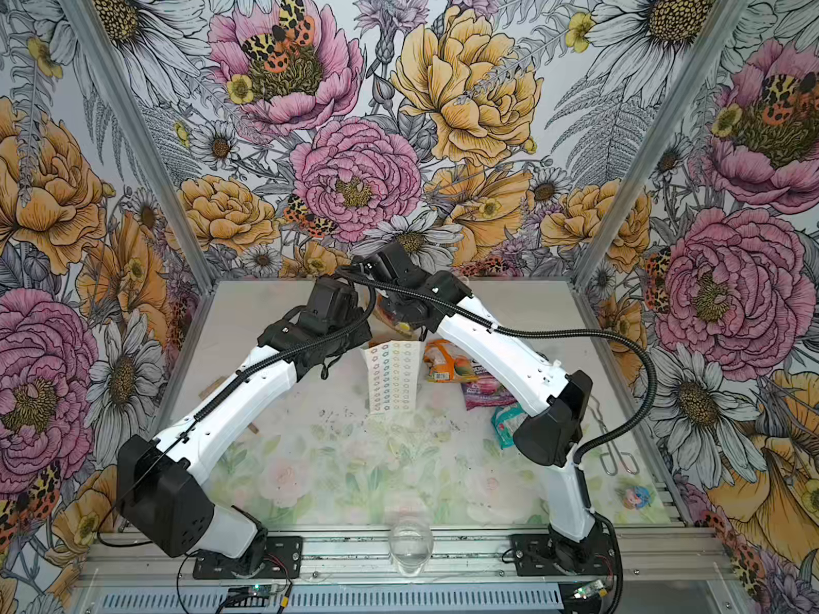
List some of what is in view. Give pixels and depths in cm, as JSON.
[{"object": "white printed paper bag", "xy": [392, 366], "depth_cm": 81.4}, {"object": "small colourful toy", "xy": [637, 498], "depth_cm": 77.4}, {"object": "aluminium front rail", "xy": [482, 571], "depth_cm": 74.5}, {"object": "clear glass bowl", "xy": [411, 539], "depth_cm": 78.9}]
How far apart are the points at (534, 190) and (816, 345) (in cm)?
63.9
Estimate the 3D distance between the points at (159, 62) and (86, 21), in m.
0.124
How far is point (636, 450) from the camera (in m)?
0.901
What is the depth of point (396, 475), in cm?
85.9
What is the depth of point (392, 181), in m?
1.017
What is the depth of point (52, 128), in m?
0.676
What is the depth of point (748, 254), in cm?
71.7
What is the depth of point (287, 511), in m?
0.813
